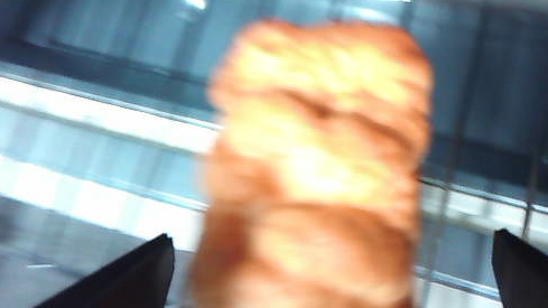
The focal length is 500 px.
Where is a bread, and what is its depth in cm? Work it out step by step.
Pixel: (303, 263)
Opposite edges: (208, 208), (417, 213)
Span in the image = sqrt((417 - 208)^2 + (213 - 208)^2) = 209 px
Real span: about 4.9 cm
Distance from the camera = focal length * real span / span in the image = 500 * 4.9 / 209 = 11.7 cm
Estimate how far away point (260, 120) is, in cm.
11.8
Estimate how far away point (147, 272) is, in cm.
10.6
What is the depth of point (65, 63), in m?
0.241
